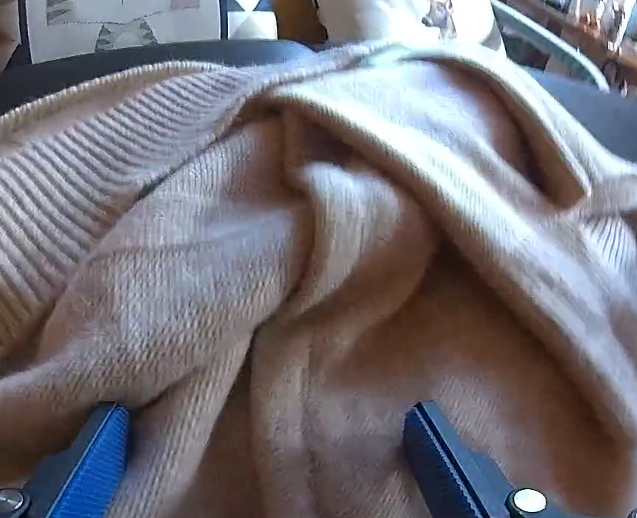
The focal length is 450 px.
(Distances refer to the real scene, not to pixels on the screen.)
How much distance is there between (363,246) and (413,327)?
0.113ft

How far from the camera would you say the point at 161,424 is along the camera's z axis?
4.18 inches

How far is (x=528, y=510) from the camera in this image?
2.74 inches

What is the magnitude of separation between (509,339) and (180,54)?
32.0 centimetres

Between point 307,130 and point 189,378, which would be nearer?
point 189,378

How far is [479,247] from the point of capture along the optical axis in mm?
143

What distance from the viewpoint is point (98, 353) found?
102 mm

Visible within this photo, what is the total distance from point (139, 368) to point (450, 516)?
8.2cm

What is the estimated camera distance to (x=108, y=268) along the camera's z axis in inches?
4.47

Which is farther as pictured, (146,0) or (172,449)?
(146,0)

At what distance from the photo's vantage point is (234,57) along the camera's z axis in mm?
342

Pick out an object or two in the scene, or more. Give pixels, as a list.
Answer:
- beige sweater [271,313]

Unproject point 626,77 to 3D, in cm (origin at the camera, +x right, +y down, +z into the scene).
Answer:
(115.8, -67.8, 129.4)

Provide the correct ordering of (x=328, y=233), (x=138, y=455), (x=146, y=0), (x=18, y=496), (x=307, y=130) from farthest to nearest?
1. (x=146, y=0)
2. (x=307, y=130)
3. (x=328, y=233)
4. (x=138, y=455)
5. (x=18, y=496)

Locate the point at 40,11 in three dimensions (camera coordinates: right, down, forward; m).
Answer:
(-0.410, -0.393, 0.522)

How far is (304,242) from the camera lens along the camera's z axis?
127 millimetres

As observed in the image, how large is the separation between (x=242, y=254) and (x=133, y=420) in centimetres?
5.4

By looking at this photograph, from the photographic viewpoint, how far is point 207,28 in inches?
26.03
